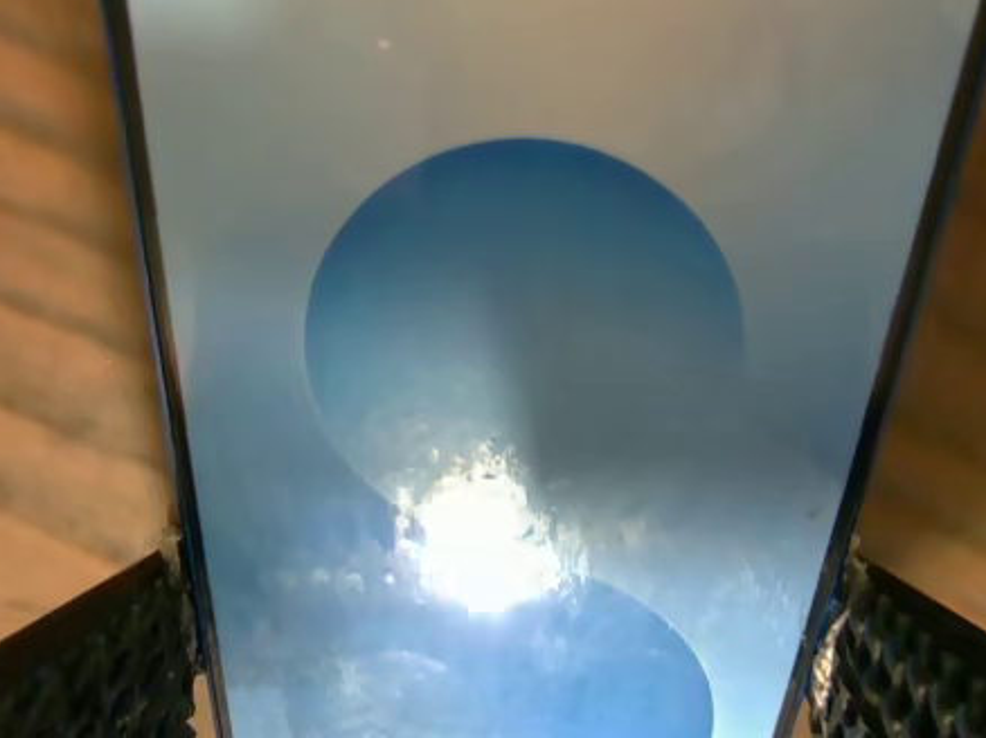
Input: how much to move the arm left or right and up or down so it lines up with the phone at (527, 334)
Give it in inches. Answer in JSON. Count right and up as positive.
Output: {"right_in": 0.1, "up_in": 1.6}
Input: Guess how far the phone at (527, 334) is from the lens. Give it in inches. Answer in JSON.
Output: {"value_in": 2.9}
